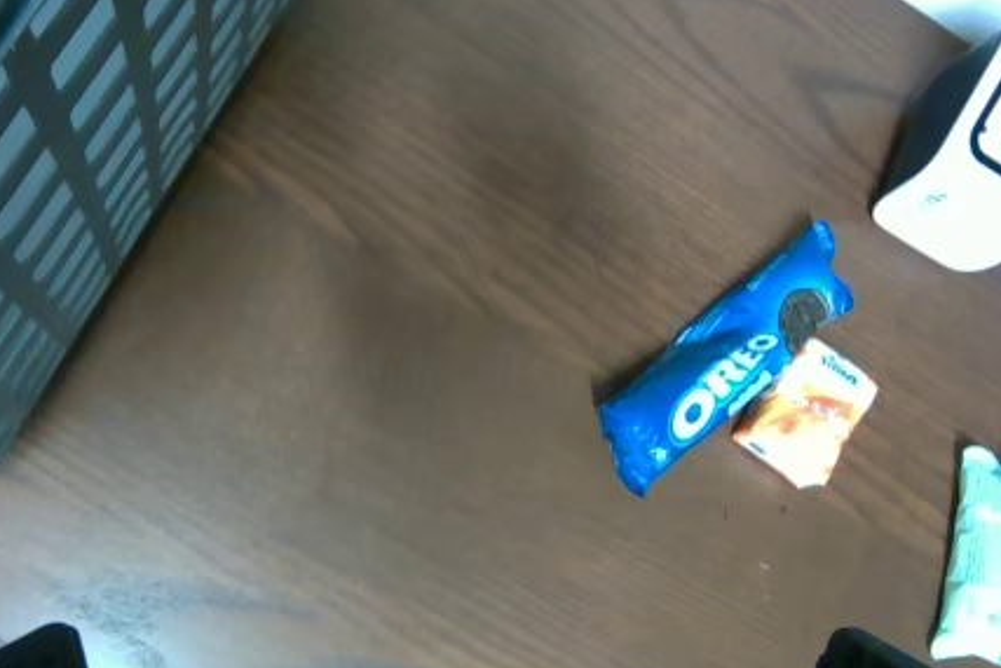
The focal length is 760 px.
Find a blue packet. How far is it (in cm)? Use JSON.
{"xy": [730, 355], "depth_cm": 41.1}
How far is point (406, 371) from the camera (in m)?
0.41
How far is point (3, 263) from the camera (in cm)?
21.7
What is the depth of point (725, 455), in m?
0.44
